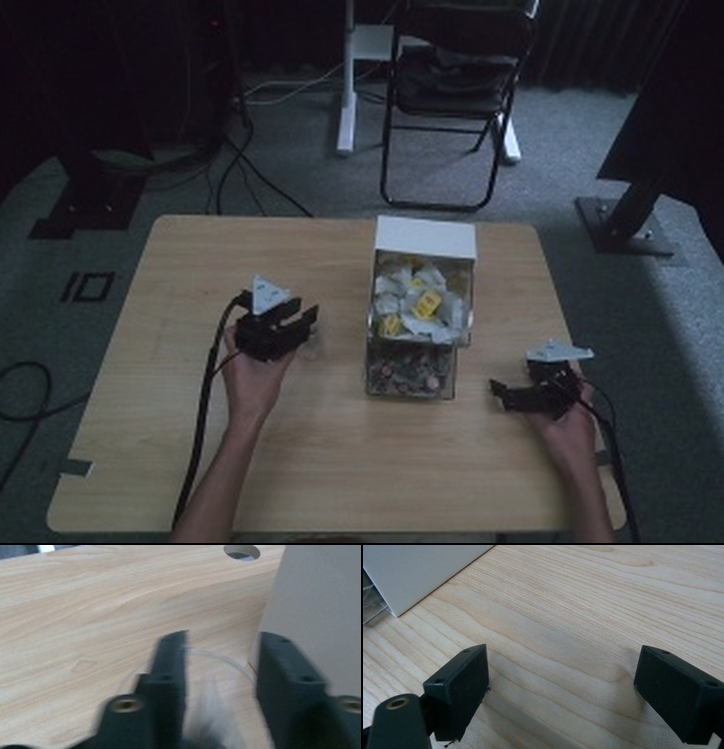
Let me know how far beyond pixel column 301, row 565 pixel column 10, row 672 sits along the viewing direction. Answer in cm. Answer in JSON.
Answer:
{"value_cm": 6.9}
Does the white drawer box at column 360, row 586 lie farther from the camera than pixel column 210, row 547? Answer in JSON.
Answer:
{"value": false}
Depth-wise, pixel column 38, row 547 or pixel column 65, row 639: which comes first? Answer in JSON.
Answer:
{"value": "pixel column 65, row 639"}
Pixel column 17, row 635 from pixel column 10, row 672, distance, in cm? Answer in JSON.
Answer:
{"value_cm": 4.3}
